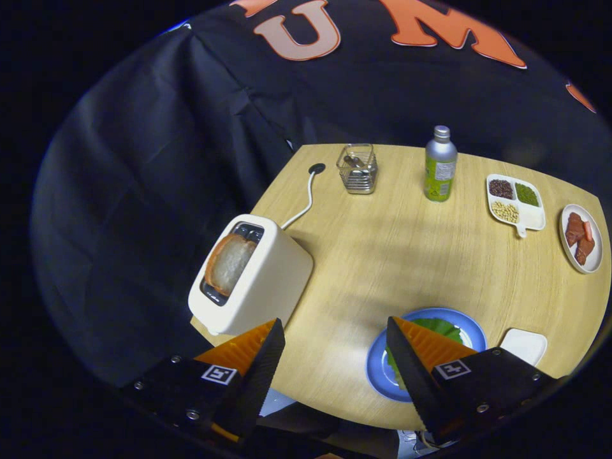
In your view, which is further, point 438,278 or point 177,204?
point 177,204

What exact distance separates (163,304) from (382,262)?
81.4 cm

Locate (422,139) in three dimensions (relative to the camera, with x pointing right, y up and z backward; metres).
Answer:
(0.368, 0.346, -0.550)

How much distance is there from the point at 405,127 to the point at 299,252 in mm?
579

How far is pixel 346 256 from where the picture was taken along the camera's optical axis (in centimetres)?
42.1

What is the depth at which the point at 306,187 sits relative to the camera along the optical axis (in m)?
0.603

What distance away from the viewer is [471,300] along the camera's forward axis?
0.259m

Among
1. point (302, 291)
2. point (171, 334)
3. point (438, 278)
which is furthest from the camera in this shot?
point (171, 334)

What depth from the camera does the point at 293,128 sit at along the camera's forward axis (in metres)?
0.887

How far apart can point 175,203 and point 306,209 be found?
1.769 ft

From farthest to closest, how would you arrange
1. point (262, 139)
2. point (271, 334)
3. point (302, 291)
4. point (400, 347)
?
point (262, 139), point (302, 291), point (271, 334), point (400, 347)

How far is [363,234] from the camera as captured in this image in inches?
17.07

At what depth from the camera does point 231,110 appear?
740mm

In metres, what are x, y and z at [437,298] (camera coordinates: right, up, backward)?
(0.225, -0.137, -0.294)

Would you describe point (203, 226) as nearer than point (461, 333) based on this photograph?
No

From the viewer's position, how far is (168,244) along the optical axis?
2.246 feet

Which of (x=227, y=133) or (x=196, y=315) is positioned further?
(x=227, y=133)

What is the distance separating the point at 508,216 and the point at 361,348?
17.23 inches

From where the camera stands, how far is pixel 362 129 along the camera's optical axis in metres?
0.704

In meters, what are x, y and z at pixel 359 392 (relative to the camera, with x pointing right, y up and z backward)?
(0.080, -0.325, -0.246)

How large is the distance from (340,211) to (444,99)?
480 mm

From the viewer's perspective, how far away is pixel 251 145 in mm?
893

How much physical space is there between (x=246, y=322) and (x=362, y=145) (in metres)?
0.494
